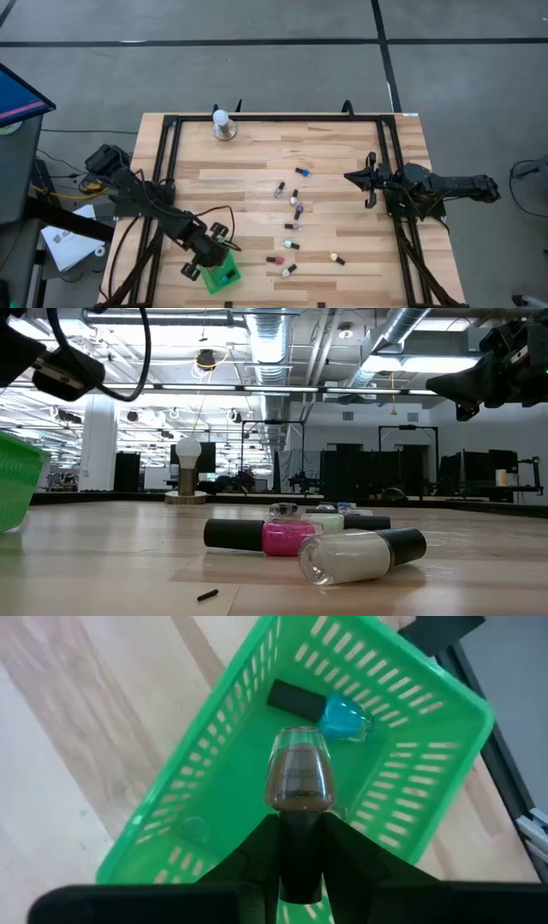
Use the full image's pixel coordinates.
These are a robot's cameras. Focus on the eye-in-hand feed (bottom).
Which of the point at column 157, row 754 and the green slatted plastic basket at pixel column 428, row 693 is the camera farther from? Answer in a sentence. The farther one is the point at column 157, row 754.
Is the camera more than 9 cm away from the point at column 352, row 751? Yep
At what distance from the camera does the point at column 206, row 762 appear? Answer in a sentence. The depth is 14.9 cm.
Let me know the depth of the point at column 368, row 750. Answer in a sentence. The camera is 17.8 cm from the point at column 368, row 750.
